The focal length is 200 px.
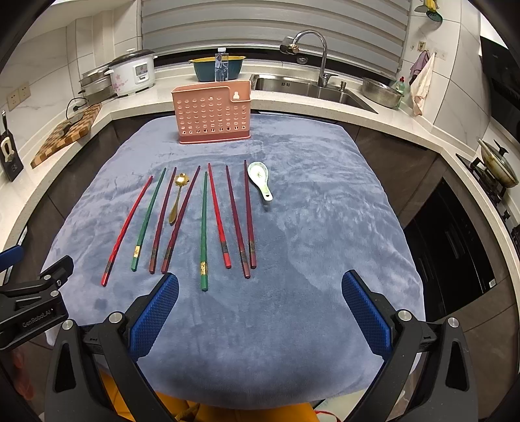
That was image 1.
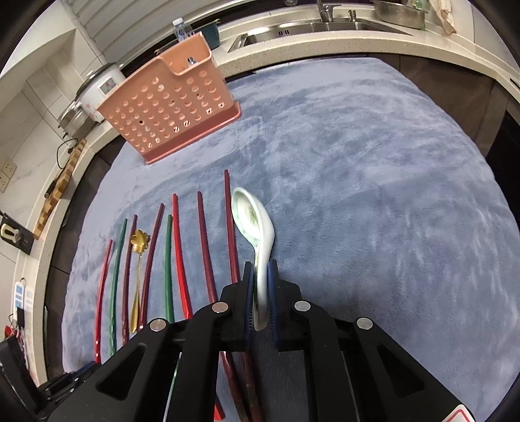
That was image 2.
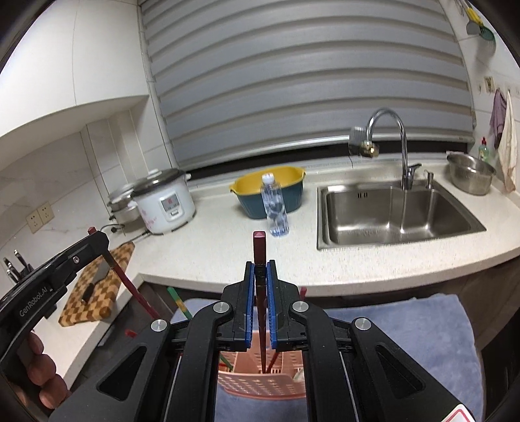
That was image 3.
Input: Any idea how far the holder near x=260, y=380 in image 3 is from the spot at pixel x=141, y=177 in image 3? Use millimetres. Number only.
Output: 1189
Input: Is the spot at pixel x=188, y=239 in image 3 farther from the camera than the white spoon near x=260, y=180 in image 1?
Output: Yes.
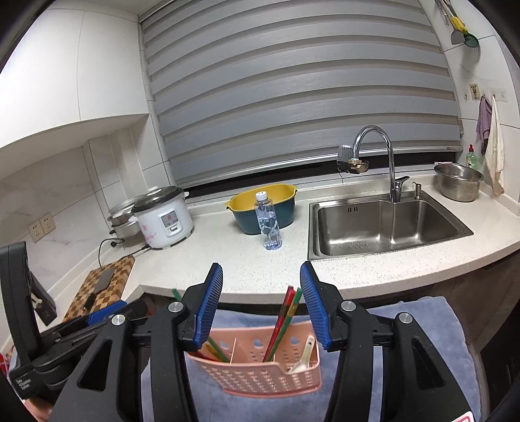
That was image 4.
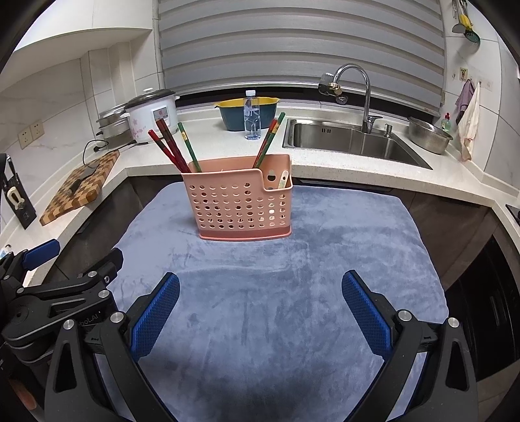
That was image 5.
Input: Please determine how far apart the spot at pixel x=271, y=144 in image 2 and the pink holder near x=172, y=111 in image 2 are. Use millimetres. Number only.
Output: 157
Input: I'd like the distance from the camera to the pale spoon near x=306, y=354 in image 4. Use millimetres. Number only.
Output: 250
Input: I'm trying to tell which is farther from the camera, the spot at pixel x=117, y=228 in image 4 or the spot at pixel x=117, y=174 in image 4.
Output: spot at pixel x=117, y=174 in image 4
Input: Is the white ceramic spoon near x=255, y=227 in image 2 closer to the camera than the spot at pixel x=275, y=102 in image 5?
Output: Yes.
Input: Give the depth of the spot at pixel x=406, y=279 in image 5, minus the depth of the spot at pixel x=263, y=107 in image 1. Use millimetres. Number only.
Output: -336
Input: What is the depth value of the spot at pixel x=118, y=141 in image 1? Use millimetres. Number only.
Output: 685
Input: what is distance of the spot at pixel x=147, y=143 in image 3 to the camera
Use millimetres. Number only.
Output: 985
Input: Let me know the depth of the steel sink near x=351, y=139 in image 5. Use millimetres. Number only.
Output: 886
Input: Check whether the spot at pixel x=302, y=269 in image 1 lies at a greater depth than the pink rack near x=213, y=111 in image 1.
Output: No.
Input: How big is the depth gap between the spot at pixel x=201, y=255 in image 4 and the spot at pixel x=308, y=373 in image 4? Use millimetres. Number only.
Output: 476
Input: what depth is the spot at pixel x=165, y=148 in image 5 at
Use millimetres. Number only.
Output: 275
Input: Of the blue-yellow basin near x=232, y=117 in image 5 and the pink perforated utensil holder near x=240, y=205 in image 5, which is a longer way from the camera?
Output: blue-yellow basin
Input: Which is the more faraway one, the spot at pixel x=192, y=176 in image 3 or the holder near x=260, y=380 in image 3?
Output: spot at pixel x=192, y=176 in image 3
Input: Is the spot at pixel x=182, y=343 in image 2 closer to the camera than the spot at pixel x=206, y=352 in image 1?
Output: Yes.
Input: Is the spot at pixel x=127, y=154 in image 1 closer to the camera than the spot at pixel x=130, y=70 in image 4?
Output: Yes.
